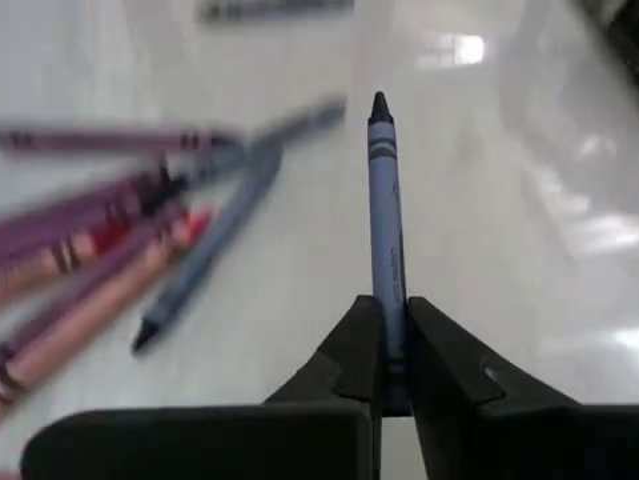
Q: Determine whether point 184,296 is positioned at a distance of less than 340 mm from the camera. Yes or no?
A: Yes
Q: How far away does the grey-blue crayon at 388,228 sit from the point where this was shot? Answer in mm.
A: 106
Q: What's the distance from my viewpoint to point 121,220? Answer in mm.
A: 147
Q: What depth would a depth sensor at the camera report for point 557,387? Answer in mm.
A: 140
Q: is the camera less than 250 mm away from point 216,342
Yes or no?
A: Yes
